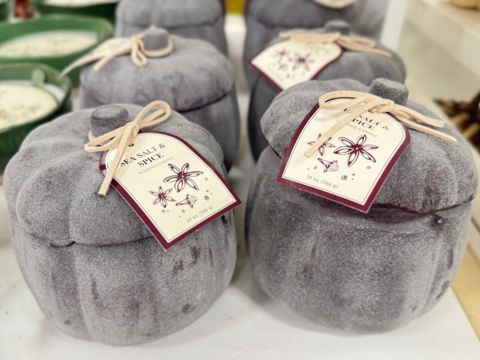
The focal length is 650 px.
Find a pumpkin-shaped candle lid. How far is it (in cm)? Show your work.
Position in the image: (80, 179)
Edges: (10, 209), (205, 130)
Size in the image = sqrt((205 - 10)^2 + (209 - 130)^2) = 210 px
Physical size: about 12.2 cm
Depth = focal length * physical size / size in the image = 650 * 12.2 / 210 = 37.8 cm
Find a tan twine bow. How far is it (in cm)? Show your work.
Position in the image: (376, 108)
Edges: (320, 107), (443, 122)
Size in the image = sqrt((443 - 320)^2 + (122 - 107)^2) = 124 px
Physical size: about 7.4 cm
Depth = focal length * physical size / size in the image = 650 * 7.4 / 124 = 38.8 cm
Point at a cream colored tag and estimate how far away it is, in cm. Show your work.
Position in the image: (169, 186)
Edges: (113, 149), (218, 217)
Size in the image = sqrt((218 - 113)^2 + (217 - 149)^2) = 125 px
Physical size: about 7.2 cm
Depth = focal length * physical size / size in the image = 650 * 7.2 / 125 = 37.4 cm
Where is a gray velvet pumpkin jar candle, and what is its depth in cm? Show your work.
Position in the image: (109, 237)
Edges: (25, 140), (185, 326)
Size in the image = sqrt((185 - 25)^2 + (326 - 140)^2) = 245 px
Physical size: about 14.6 cm
Depth = focal length * physical size / size in the image = 650 * 14.6 / 245 = 38.7 cm
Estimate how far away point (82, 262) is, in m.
0.38
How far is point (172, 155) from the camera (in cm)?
39.0
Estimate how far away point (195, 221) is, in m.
0.37
